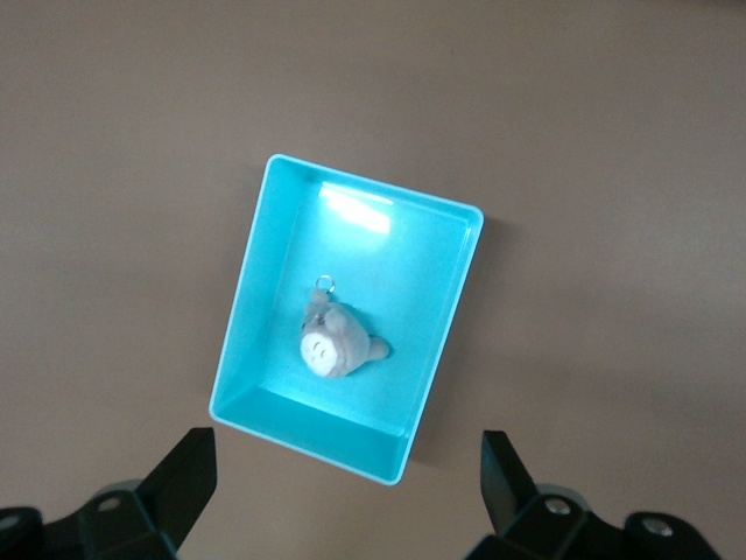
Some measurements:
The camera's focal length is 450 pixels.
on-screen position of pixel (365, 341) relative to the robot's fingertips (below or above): Above.
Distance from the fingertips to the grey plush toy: 367 millimeters.
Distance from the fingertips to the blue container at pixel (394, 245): 432 millimeters.
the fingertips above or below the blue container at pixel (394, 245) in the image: Below.
